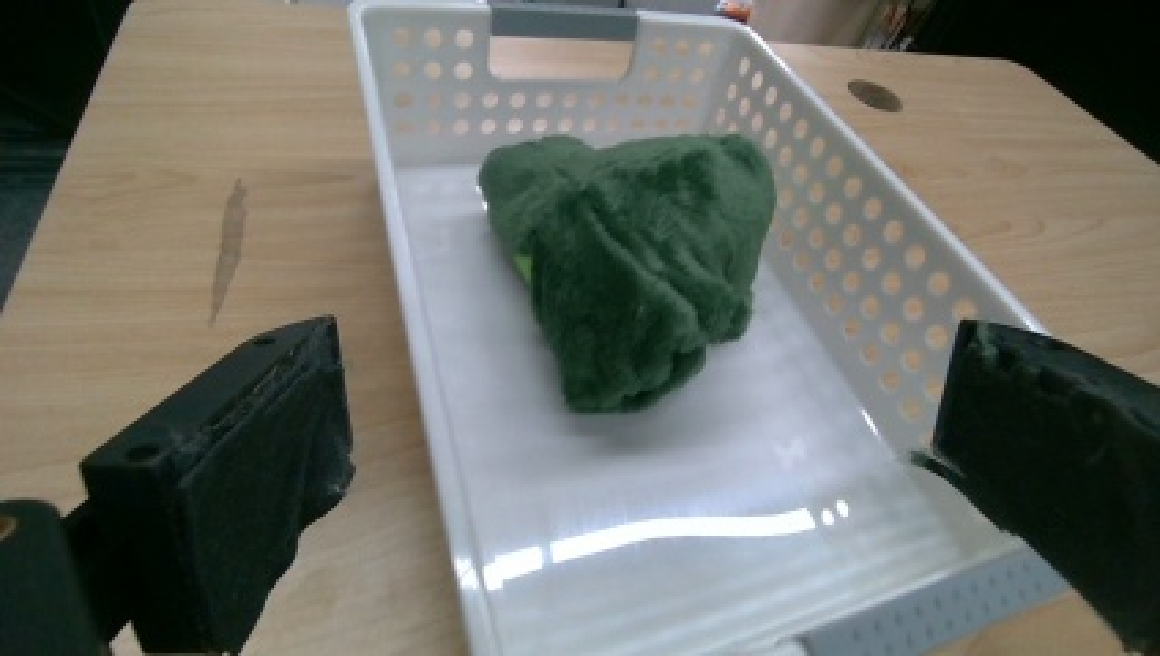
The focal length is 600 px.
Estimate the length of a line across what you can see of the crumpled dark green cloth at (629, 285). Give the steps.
Physical size ~ 11.0 cm
Edge pixels: (627, 144), (632, 412)
Size in the image = sqrt((632 - 627)**2 + (412 - 144)**2) = 268 px
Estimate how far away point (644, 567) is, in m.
0.21
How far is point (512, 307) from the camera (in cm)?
27.2
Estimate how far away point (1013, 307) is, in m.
0.21
